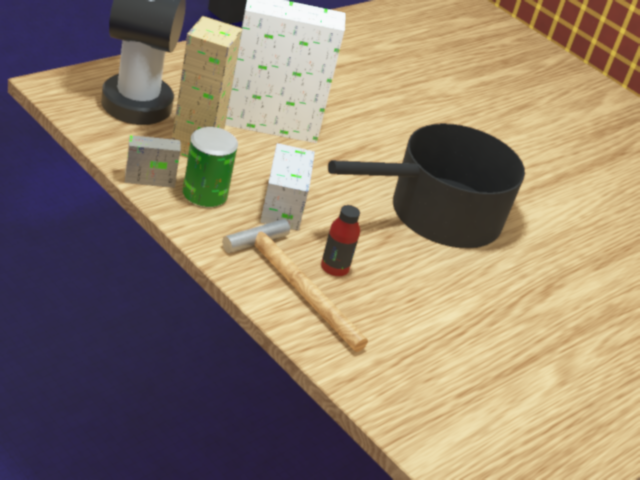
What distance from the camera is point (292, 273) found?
165.1cm

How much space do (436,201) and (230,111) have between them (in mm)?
416

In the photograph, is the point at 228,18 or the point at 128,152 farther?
the point at 228,18

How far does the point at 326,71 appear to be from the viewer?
74.55 inches

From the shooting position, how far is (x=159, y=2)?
1810 millimetres

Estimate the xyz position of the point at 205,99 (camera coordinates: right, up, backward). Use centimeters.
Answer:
(-18.4, 22.6, -179.0)

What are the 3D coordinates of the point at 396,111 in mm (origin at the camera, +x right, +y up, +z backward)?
(146, 246, -2129)

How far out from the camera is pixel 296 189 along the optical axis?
172.4cm

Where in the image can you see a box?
(288, 186)

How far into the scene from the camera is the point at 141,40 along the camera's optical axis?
1.830m

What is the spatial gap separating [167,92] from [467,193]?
567 millimetres

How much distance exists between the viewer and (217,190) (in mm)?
1749

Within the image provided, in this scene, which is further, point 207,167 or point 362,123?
point 362,123

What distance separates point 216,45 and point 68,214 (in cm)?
116.0

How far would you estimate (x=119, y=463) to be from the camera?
7.208ft

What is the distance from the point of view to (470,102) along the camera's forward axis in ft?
7.272

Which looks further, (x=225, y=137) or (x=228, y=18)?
(x=228, y=18)

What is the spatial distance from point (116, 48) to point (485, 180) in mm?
1823
